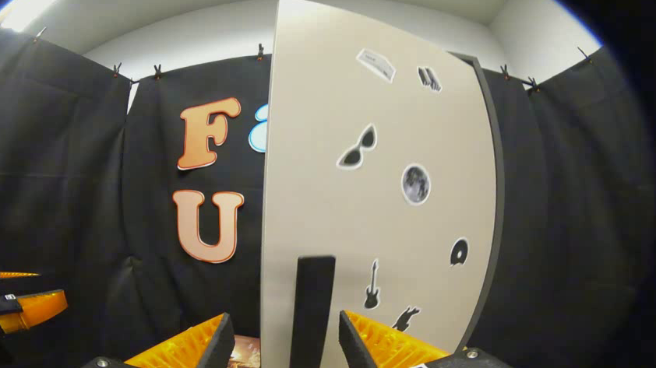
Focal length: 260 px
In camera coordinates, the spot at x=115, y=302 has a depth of 46.0 cm.
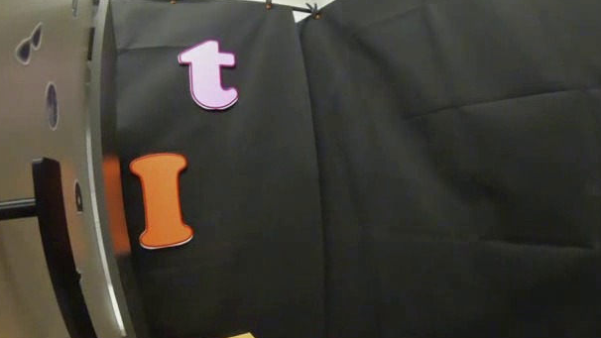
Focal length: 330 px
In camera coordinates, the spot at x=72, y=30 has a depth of 26.9 cm.
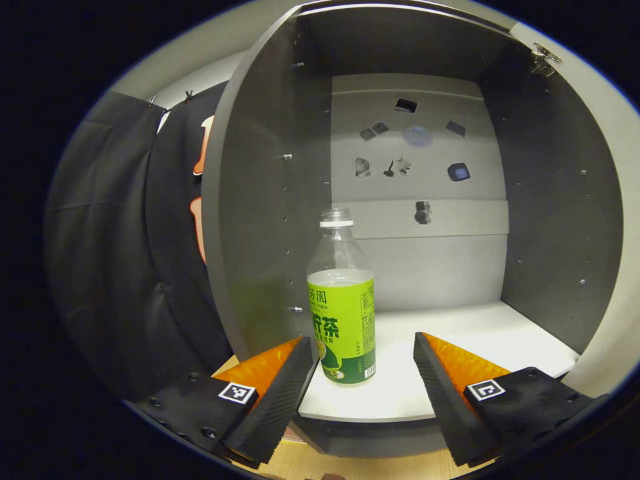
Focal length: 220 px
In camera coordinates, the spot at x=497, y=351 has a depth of 17.6 cm.
